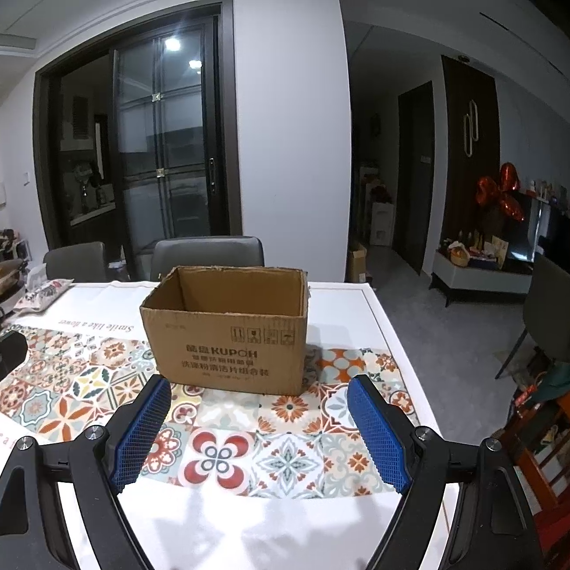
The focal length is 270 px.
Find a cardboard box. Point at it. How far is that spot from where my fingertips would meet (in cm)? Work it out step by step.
Where the fingertips would meet: at (261, 376), depth: about 12.9 cm
Cardboard box: at (219, 327), depth: about 34.5 cm
Ahead = object depth - fingertip depth = 34.5 - 12.9 = 21.6 cm
Right of the fingertips: about -5.2 cm
Down from the fingertips: about -0.3 cm
Total distance = sqrt(ahead^2 + right^2 + down^2) = sqrt(21.6^2 + (-5.2)^2 + (-0.3)^2) = 22.2 cm
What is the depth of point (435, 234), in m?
2.153
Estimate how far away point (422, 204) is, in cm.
235.9
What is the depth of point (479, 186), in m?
1.636
